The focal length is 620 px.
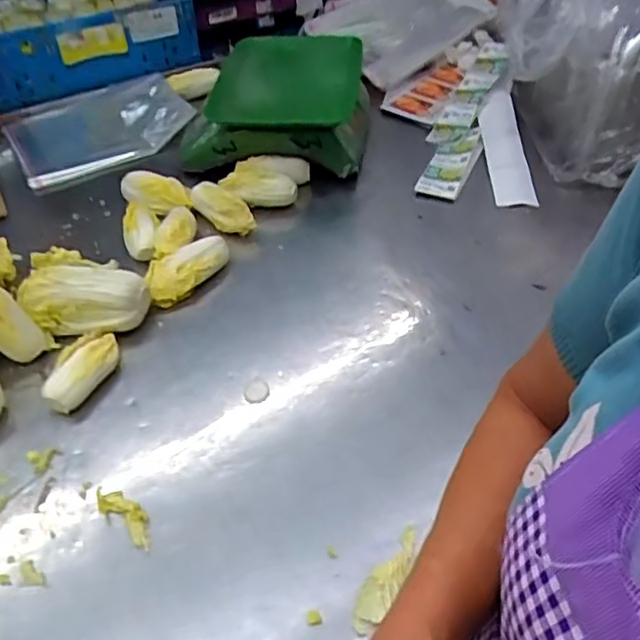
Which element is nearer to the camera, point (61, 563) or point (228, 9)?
point (61, 563)

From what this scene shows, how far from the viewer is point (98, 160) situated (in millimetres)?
1035

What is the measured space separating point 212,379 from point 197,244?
7.63 inches

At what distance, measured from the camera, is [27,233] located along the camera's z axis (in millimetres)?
926

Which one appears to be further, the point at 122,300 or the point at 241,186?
the point at 241,186

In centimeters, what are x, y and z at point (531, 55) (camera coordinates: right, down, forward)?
(29.3, -36.7, 86.1)

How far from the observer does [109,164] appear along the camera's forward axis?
3.374 ft

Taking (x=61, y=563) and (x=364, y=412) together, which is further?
(x=364, y=412)

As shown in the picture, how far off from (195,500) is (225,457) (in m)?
0.052

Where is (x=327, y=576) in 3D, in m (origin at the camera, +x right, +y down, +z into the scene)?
(0.007, 0.227, 0.548)

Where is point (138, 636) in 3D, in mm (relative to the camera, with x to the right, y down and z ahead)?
(-152, 263, 517)

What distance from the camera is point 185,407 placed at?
0.685 m

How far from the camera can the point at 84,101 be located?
1.173 meters

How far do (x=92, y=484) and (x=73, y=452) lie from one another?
53 mm

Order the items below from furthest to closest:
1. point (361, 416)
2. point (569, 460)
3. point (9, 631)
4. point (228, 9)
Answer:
point (228, 9) > point (361, 416) > point (9, 631) > point (569, 460)

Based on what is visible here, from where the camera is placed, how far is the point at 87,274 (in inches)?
29.68

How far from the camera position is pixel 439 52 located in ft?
3.501

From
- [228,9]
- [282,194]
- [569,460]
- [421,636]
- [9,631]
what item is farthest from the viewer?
[228,9]

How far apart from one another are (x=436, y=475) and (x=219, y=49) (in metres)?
0.961

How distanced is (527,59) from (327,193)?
0.339 meters

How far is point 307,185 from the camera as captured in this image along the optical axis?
0.927 meters

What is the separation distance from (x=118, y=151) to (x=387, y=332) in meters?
0.589

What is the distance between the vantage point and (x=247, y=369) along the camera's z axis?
718mm
